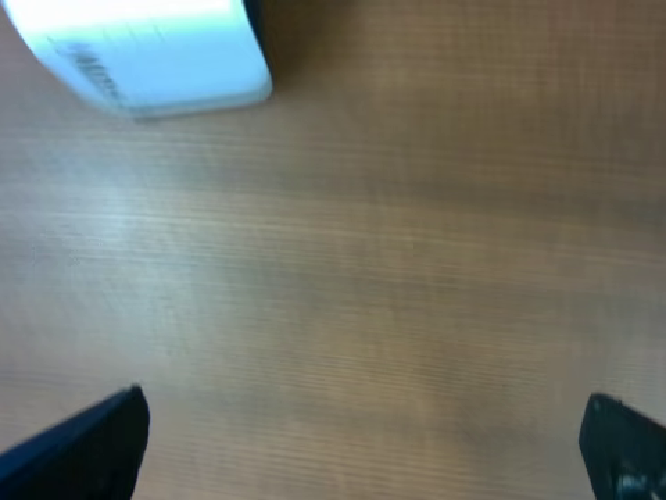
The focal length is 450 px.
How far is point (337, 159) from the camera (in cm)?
21.5
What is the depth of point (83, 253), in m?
0.22
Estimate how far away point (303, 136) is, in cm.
21.7
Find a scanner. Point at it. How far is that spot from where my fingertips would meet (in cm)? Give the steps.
Where the fingertips would meet: at (363, 414), depth ≈ 9.5 cm
Scanner: at (140, 56), depth ≈ 17.9 cm
Forward = object depth − fingertip depth = 17.9 − 9.5 = 8.4 cm
Right of the fingertips ≈ -8.9 cm
Down from the fingertips ≈ -11.2 cm
Distance = √(forward² + right² + down²) = √(8.4² + (-8.9)² + (-11.2)²) = 16.6 cm
